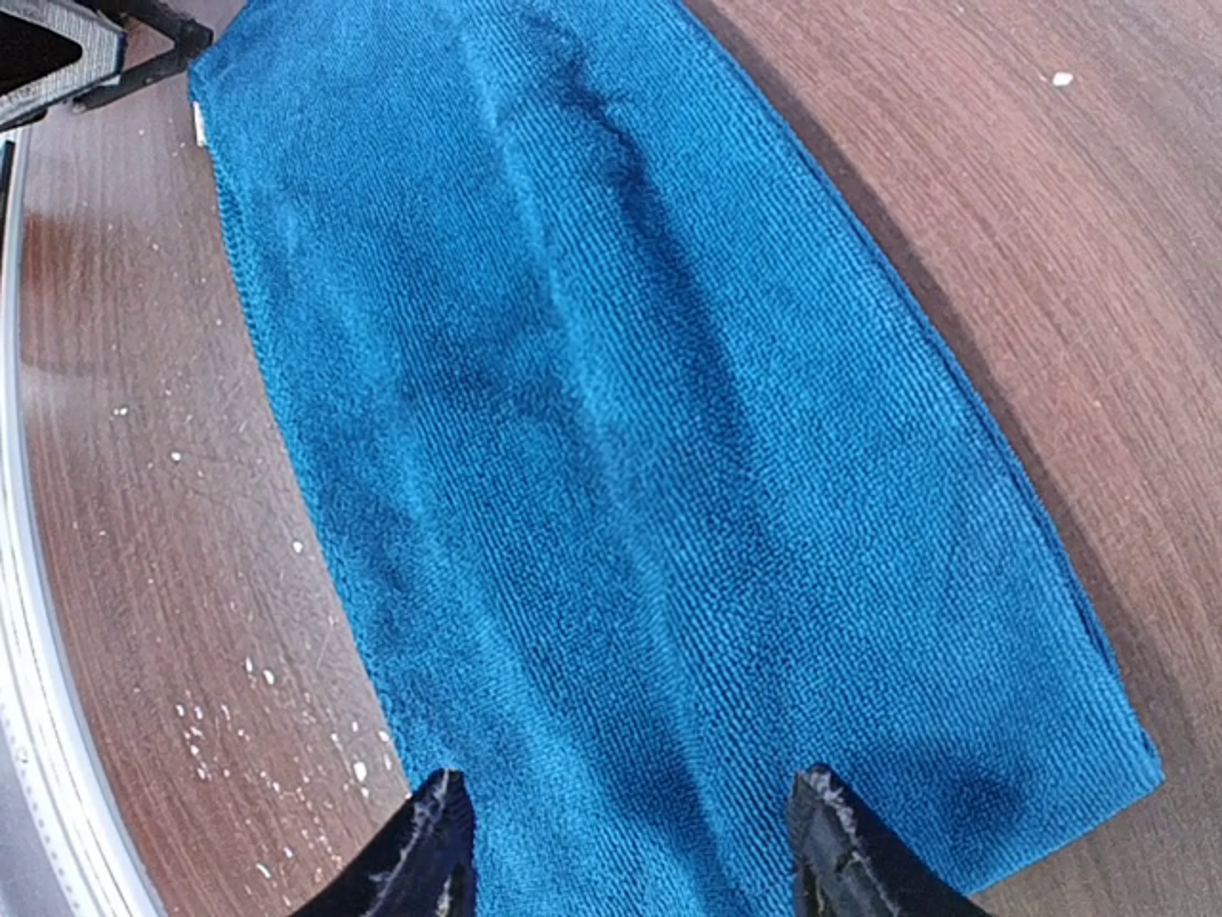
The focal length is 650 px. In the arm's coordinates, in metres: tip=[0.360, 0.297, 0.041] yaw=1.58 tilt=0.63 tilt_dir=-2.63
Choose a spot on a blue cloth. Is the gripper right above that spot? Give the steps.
Blue cloth: pixel (680, 524)
Where the gripper would land: (659, 769)
Gap right in the picture ~ 0.005 m
Gap up in the picture ~ 0.045 m
Picture right, in the arm's axes = (cos(yaw), sin(yaw)) = (cos(1.58), sin(1.58)) = (-0.009, 1.000)
Picture up, in the arm's axes = (-sin(yaw), cos(yaw)) = (-1.000, -0.009)
Move = gap right * picture right + gap up * picture up = 0.005 * (-0.009, 1.000) + 0.045 * (-1.000, -0.009) = (-0.045, 0.005) m
Target = tip + move = (0.360, 0.297) + (-0.045, 0.005) = (0.315, 0.302) m
Length of the move = sqrt((-0.045)**2 + 0.005**2) = 0.045 m
Lined up (within 0.02 m)? 0.045 >= 0.02, so no
